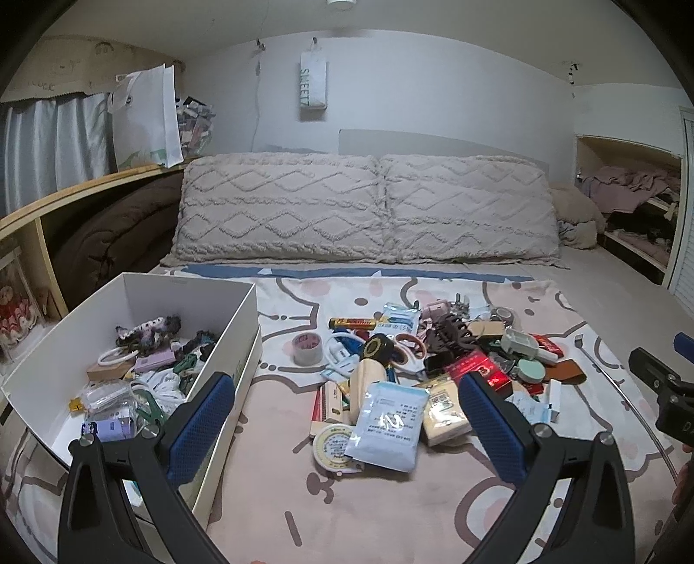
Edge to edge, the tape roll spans 4 centimeters.
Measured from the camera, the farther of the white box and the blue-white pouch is the white box.
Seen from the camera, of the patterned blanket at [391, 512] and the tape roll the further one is the tape roll.
